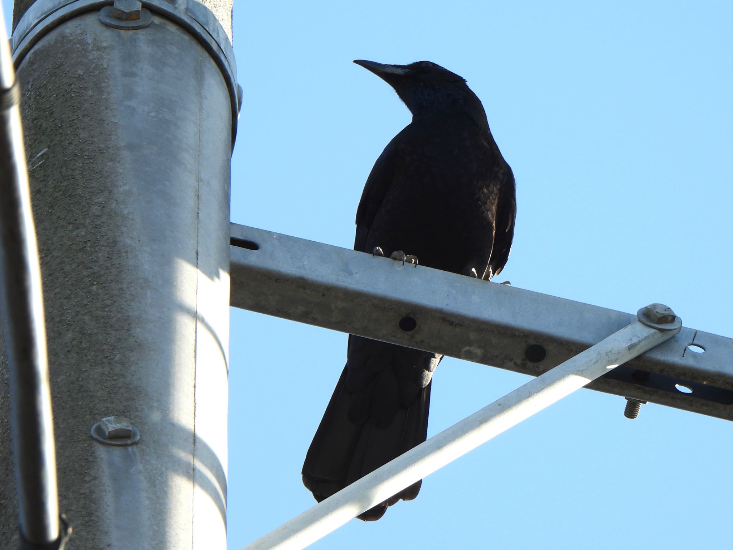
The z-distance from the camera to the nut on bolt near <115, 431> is 1.4 m.
